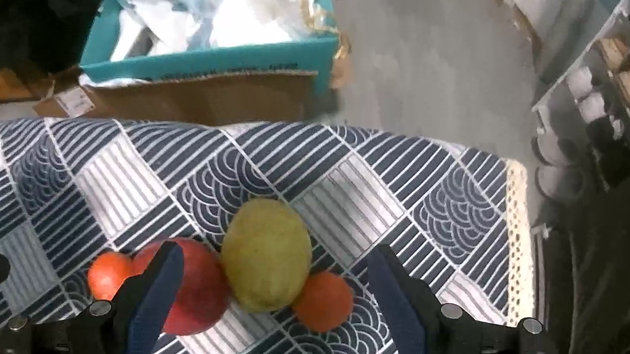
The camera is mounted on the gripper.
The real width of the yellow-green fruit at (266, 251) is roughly 0.060 m.
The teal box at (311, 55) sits 0.373 m from the camera.
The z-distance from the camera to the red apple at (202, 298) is 0.184 m.
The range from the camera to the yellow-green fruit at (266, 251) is 0.185 m.
